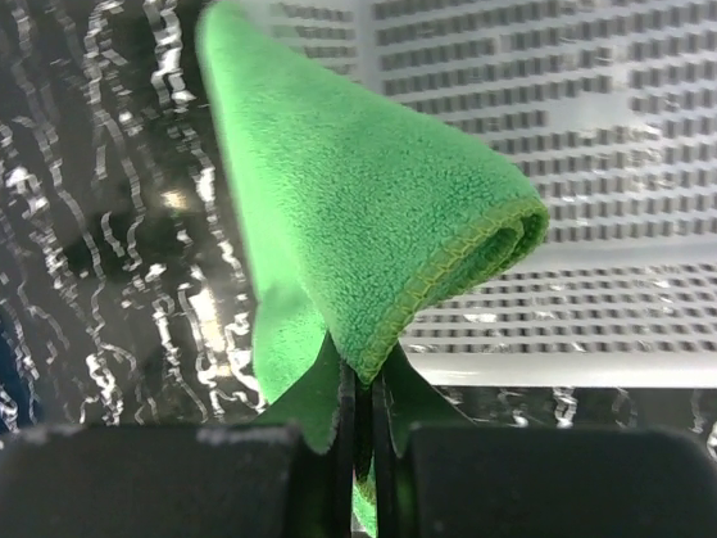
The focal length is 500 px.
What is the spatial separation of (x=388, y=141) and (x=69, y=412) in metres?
0.57

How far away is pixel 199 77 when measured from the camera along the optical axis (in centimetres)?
37.5

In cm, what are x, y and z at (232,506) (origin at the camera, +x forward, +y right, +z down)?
(3.1, -0.8, 1.5)

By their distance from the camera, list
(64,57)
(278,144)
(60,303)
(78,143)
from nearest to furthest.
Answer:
(278,144) < (64,57) < (78,143) < (60,303)

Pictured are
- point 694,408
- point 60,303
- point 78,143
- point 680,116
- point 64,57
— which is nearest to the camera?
point 680,116

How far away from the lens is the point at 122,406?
20.79 inches

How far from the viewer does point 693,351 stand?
0.912ft

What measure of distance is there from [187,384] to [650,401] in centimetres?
40.4

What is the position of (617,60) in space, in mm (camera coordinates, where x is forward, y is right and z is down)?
(295, 156, -125)

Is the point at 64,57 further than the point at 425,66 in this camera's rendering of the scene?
Yes

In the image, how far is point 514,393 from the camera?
0.40 m

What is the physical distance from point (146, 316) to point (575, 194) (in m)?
0.38

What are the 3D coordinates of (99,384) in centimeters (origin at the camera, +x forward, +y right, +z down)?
(52.6, -26.9, 12.0)

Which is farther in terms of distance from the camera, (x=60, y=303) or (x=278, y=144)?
(x=60, y=303)

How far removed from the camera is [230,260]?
0.43 metres

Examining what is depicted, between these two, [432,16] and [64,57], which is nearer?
[432,16]

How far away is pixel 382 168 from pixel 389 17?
0.24 m

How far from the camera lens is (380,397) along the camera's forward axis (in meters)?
0.09

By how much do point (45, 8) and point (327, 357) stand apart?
0.43 metres

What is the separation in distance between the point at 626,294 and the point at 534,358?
0.08 meters

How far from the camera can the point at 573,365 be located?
28.0cm

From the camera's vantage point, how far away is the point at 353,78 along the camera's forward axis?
33.4 centimetres

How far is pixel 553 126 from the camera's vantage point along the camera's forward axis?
12.47 inches
